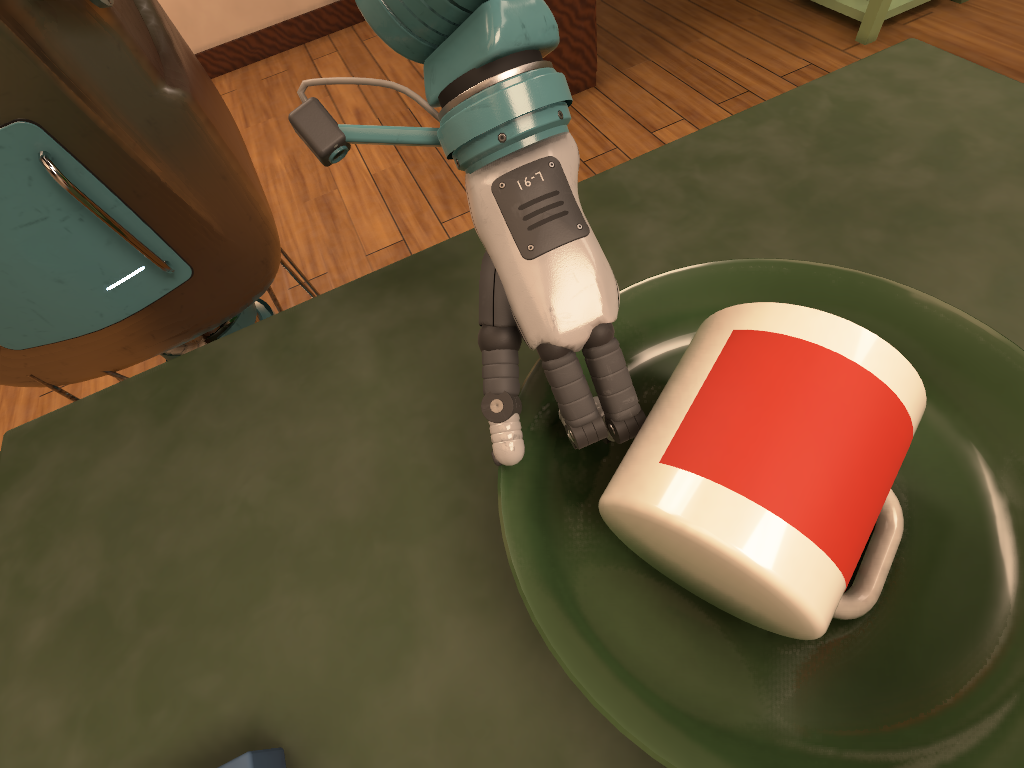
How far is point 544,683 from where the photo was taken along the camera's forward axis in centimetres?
25.0

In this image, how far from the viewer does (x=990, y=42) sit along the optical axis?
1797 mm

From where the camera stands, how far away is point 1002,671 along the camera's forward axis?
201 mm

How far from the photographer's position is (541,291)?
0.227m

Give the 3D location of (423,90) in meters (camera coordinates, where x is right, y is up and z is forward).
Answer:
(-0.400, 1.326, 2.267)

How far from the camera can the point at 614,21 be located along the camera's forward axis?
2.329m

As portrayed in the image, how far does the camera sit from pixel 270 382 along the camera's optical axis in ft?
1.265

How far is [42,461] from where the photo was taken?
379 millimetres

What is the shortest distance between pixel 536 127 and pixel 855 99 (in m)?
0.411

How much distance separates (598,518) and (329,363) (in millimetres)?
236

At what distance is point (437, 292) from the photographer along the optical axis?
409 mm

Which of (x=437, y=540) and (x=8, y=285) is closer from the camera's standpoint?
(x=437, y=540)

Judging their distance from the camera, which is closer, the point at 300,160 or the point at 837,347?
the point at 837,347

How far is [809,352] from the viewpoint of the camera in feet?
0.653

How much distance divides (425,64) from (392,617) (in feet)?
0.941

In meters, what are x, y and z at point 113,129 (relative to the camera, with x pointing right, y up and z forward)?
(-0.322, 0.206, 0.406)

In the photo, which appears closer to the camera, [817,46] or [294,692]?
[294,692]

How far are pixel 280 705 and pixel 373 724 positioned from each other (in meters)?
0.053

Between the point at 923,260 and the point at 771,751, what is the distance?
33.2 cm

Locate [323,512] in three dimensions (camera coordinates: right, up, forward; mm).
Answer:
(-120, -82, 320)

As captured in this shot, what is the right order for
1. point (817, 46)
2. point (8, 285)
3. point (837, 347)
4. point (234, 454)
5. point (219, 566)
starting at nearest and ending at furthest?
point (837, 347) < point (219, 566) < point (234, 454) < point (8, 285) < point (817, 46)

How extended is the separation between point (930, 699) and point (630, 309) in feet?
0.734

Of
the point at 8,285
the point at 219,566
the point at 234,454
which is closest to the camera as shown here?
the point at 219,566
